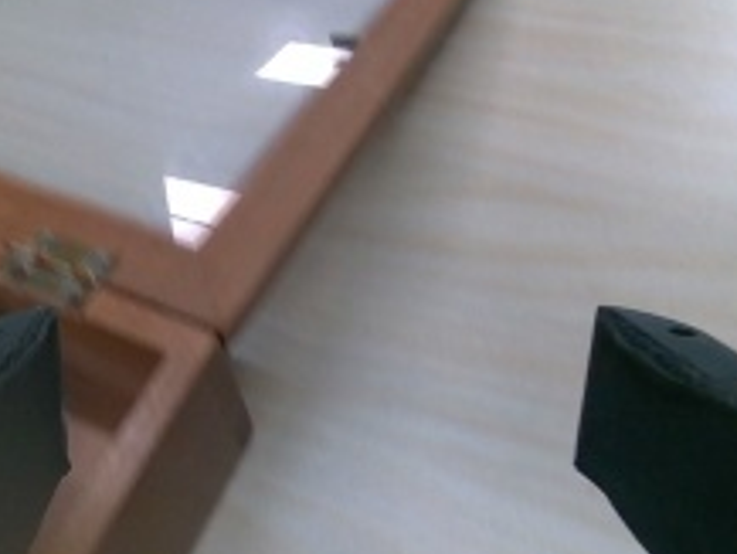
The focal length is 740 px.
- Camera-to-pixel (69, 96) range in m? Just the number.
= 0.25
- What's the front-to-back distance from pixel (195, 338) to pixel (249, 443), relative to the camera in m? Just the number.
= 0.04
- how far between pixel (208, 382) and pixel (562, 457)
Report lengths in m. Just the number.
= 0.09
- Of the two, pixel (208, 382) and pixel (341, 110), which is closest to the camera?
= pixel (208, 382)
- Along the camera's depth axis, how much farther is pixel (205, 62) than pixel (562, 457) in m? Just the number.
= 0.08
